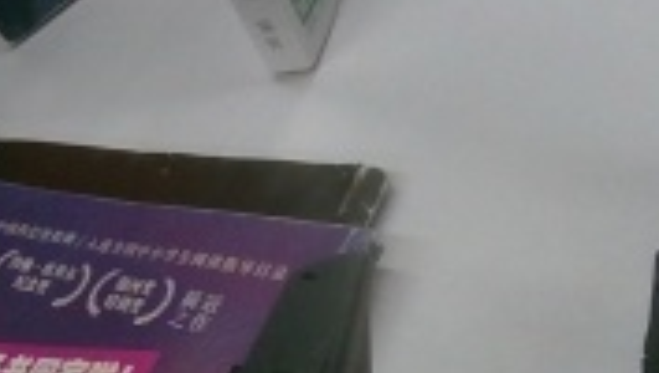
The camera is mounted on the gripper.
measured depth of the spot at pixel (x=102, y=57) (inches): 13
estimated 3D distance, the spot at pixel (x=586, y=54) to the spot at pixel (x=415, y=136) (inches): 2
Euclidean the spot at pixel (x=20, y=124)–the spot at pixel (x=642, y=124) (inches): 9
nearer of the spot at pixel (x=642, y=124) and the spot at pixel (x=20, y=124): spot at pixel (x=642, y=124)
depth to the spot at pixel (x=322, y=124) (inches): 10
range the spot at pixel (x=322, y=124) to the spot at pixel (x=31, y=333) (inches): 4
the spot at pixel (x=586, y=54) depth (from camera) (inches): 9
